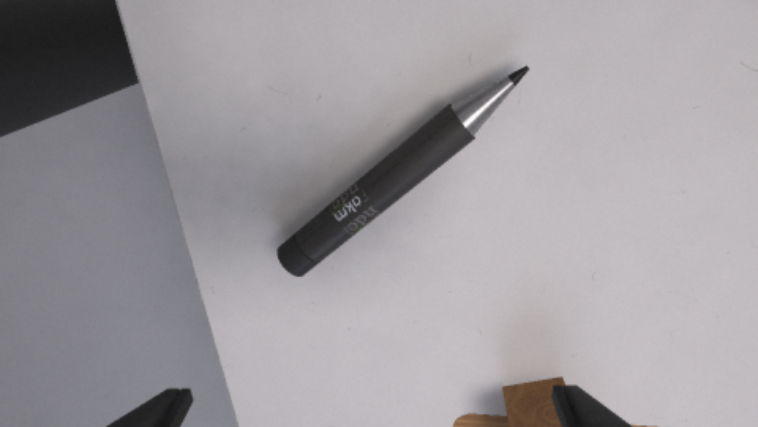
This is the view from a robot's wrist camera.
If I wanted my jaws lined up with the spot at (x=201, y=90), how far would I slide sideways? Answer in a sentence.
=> I'd say 8.0 centimeters left.
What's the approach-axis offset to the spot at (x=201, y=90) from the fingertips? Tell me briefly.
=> 13.6 centimeters along the approach axis.
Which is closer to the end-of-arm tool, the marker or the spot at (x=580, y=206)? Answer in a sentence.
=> My pick is the marker.
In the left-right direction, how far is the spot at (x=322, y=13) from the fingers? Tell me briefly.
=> 2.5 centimeters left, approximately.
